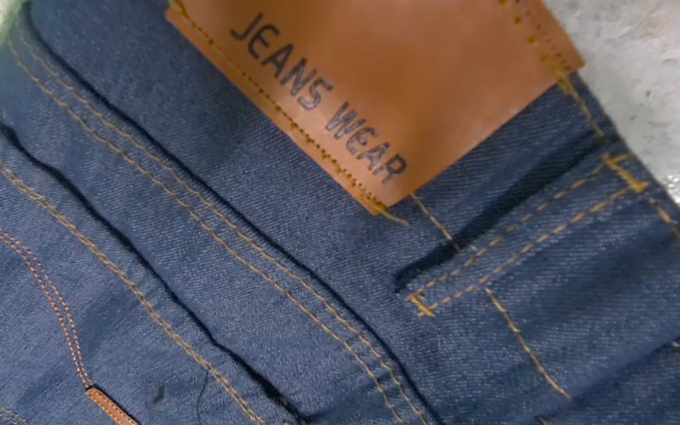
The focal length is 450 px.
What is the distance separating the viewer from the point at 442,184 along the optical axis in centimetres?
11.6

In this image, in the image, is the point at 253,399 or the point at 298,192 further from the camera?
the point at 253,399

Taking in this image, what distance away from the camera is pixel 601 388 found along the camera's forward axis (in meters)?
0.14

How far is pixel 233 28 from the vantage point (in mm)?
92

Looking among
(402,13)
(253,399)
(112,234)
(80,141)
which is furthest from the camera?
(253,399)

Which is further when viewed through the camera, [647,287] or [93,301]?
[93,301]

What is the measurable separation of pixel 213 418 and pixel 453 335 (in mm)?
95

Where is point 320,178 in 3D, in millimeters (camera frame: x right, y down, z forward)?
(-6, -8, 116)

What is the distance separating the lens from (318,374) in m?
0.15

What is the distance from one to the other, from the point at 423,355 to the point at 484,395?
1.8 cm

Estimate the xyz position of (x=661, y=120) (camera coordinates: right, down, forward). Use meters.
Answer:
(0.071, -0.020, 0.123)

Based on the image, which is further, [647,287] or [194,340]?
[194,340]

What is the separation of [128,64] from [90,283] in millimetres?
90

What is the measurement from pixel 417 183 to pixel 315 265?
3.6 cm

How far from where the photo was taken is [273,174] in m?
0.12

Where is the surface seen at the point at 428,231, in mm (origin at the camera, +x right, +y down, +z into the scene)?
(21, 4, 122)

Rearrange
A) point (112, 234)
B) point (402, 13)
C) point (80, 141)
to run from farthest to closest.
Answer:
1. point (112, 234)
2. point (80, 141)
3. point (402, 13)

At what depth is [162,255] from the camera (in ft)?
0.45

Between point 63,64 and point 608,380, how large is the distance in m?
0.16

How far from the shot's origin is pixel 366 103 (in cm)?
10.3

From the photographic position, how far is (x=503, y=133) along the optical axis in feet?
0.36

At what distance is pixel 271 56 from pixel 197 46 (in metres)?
0.02

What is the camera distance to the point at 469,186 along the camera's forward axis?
11.6 centimetres
